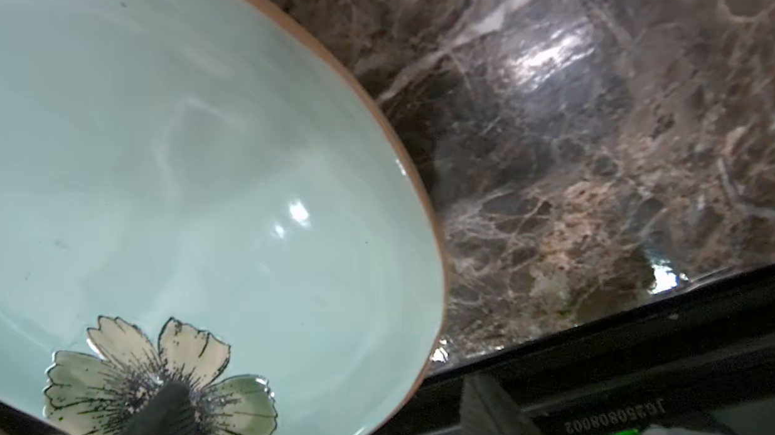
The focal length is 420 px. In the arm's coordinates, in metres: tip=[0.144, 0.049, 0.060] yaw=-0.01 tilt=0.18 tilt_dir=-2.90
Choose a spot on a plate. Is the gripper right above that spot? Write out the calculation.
Plate: at (118, 190)
Where the gripper would land: (348, 268)
Offset right in the image ≈ -0.075 m
Offset up in the image ≈ 0.015 m
Image right, in the arm's axes = (cos(yaw), sin(yaw)) = (cos(-0.01), sin(-0.01)) = (1.000, -0.010)
Image up, in the arm's axes = (-sin(yaw), cos(yaw)) = (0.010, 1.000)
Move = offset right · image right + offset up · image up = -0.075 · (1.000, -0.010) + 0.015 · (0.010, 1.000) = (-0.075, 0.016) m
New position = tip + move = (0.144, 0.049) + (-0.075, 0.016) = (0.069, 0.065) m
Length of the move = √((-0.075)² + 0.016²) = 0.077 m
Lined up (within 0.02 m)? 0.077 ≥ 0.02, so no
